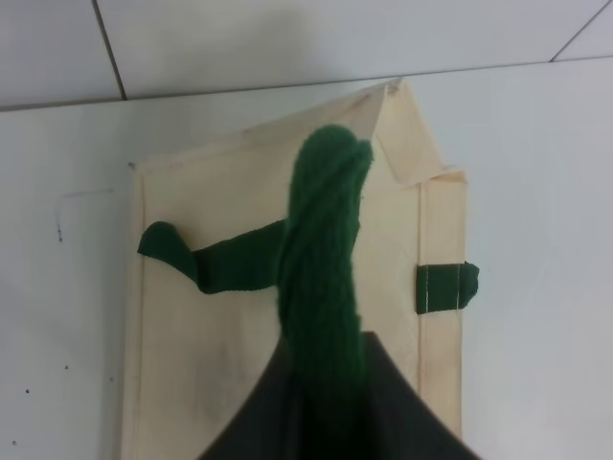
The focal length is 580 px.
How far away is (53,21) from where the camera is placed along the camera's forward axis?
0.41 meters

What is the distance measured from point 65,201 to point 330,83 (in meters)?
0.26

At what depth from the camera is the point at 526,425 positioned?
1.573 feet

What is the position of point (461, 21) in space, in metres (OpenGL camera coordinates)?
(0.128, 0.169, -0.483)

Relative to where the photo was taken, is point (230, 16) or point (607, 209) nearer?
point (230, 16)

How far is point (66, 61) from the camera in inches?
18.17

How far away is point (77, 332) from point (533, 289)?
0.38 m

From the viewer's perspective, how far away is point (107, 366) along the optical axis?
464 mm

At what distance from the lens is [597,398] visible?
0.49 m

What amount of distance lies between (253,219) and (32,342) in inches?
7.83

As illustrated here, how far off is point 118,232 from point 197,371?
0.445ft

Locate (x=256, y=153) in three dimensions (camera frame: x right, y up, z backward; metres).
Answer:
(-0.040, 0.060, -0.477)

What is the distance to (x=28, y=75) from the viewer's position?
47.2cm

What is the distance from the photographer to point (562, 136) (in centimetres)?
55.2

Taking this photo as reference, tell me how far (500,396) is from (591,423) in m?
0.08

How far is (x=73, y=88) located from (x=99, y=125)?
36mm

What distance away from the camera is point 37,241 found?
482 millimetres

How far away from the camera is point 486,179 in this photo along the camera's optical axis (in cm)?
53.2

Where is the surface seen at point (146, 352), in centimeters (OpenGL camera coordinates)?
(-12.6, -9.9, -46.1)

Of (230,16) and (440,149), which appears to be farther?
(440,149)
